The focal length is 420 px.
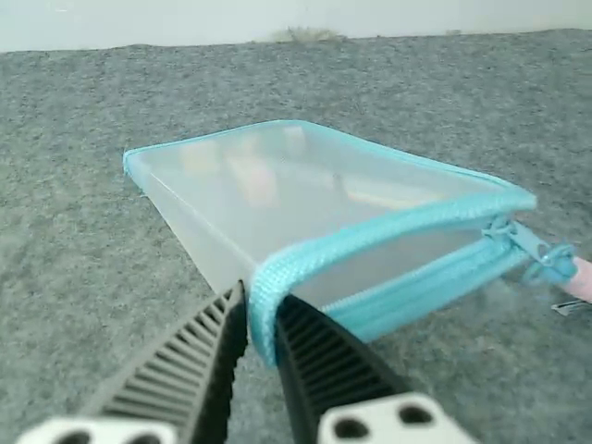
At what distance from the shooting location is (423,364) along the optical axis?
0.622 ft

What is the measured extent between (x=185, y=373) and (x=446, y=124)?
24.0cm

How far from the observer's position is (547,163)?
0.823 feet

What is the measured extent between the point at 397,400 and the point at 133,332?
0.516 feet

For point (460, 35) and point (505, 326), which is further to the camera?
point (460, 35)

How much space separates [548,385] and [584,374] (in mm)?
18

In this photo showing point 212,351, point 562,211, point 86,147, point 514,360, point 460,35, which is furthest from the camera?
point 460,35

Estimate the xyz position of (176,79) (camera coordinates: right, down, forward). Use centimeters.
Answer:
(-8.8, -10.8, 31.2)

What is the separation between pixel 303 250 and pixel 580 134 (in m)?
0.233

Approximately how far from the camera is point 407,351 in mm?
193

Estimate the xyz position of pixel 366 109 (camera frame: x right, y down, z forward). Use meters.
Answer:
(0.049, -0.079, 0.287)

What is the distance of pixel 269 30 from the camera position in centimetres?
35.0

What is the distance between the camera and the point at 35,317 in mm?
205

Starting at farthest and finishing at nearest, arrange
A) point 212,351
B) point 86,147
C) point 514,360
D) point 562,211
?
point 86,147
point 562,211
point 514,360
point 212,351

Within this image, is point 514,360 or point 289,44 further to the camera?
point 289,44

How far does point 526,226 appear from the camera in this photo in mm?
228

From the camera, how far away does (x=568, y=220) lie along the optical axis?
0.229 metres

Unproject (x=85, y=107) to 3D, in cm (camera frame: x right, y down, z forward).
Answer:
(-14.6, -8.2, 29.3)

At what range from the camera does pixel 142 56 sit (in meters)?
0.330

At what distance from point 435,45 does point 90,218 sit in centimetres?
27.3

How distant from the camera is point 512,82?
0.950 ft

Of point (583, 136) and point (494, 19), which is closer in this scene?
point (583, 136)

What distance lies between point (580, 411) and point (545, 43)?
26.5 centimetres
